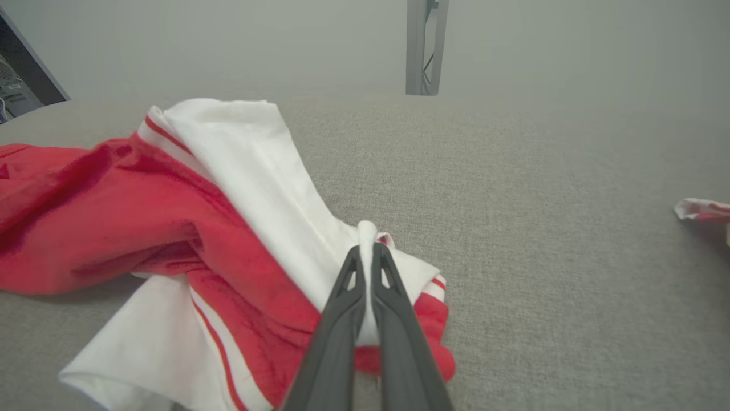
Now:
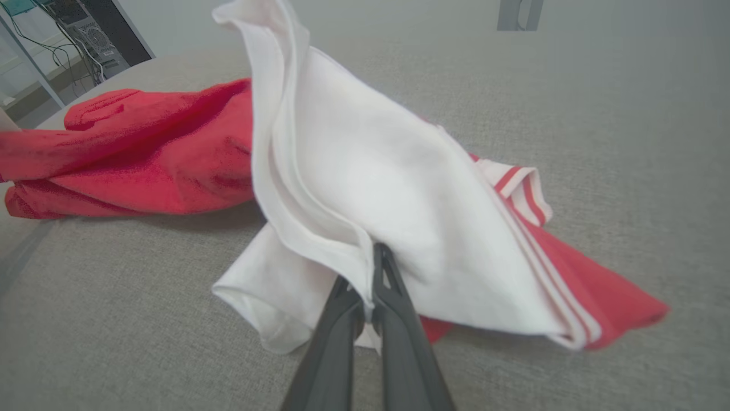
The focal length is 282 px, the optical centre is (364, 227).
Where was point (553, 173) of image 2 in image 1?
[408, 233]
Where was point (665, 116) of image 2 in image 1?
[502, 178]
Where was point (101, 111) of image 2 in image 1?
out of view
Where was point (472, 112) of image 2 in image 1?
[352, 175]
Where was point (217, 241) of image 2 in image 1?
[91, 313]
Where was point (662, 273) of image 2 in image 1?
[482, 318]
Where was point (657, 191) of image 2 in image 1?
[486, 245]
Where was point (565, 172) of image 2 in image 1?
[417, 231]
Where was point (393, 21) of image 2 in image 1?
[312, 75]
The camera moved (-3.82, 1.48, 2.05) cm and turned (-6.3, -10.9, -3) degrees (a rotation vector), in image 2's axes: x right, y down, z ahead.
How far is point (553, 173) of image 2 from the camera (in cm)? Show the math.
In image 1: (408, 233)
Lens distortion: small
With the camera's turn undone = (408, 233) rotated by (6.3, 10.9, 3) degrees = (466, 205)
Disparity in x = 466 - 553 = -87 px
Pixels from centre = 466 - 364 = 102 px
Depth = (focal length × move right - pixels from centre × move ahead) / disparity = (282 × (-3.82) - 102 × 2.05) / (-87) = (-1077.24 - 209.1) / (-87) = -1286.34 / (-87) = 14.8 cm
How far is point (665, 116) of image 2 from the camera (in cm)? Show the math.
In image 1: (502, 178)
Lens distortion: too large to triangulate
Depth by eye ≈ 15.7 cm
